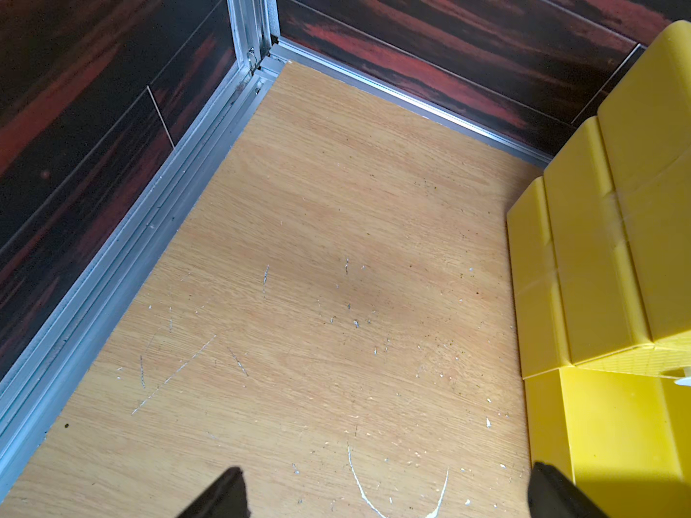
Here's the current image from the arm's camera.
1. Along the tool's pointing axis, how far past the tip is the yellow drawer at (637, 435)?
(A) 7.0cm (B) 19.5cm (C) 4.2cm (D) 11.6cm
B
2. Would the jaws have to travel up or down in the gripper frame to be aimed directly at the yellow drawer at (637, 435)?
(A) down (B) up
A
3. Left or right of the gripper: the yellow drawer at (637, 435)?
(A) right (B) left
A
